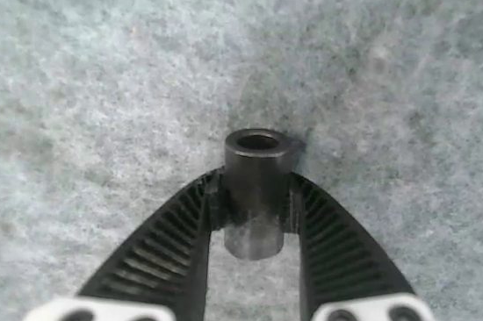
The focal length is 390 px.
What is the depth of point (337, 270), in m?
0.087
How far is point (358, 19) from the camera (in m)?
0.106
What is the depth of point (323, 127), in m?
0.118
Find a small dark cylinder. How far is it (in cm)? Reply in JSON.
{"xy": [260, 155], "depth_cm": 10.2}
